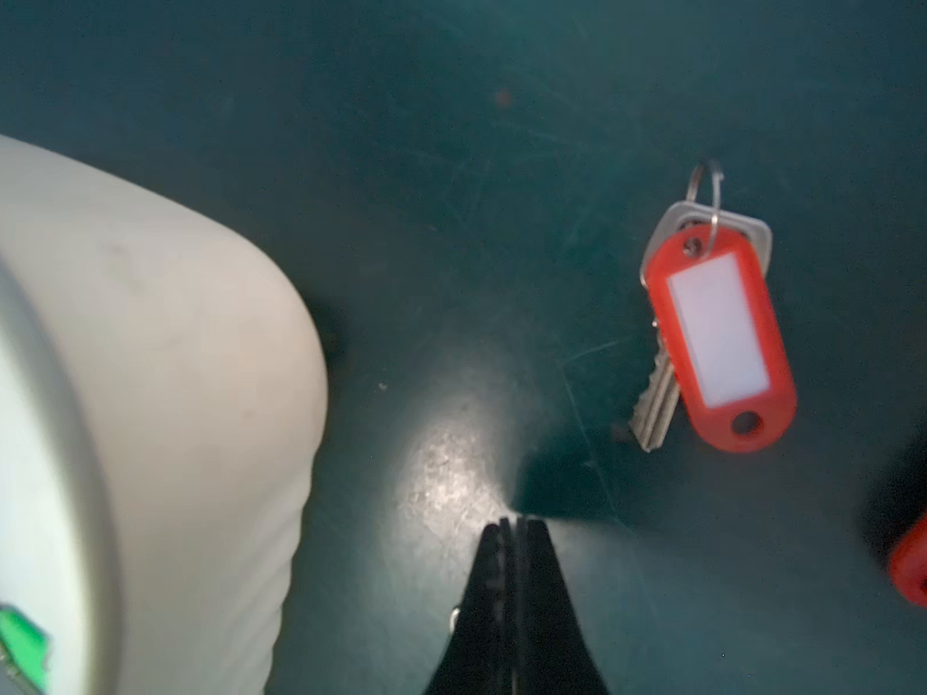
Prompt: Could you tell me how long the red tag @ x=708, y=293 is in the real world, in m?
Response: 0.047

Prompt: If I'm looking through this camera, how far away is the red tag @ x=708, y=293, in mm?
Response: 81

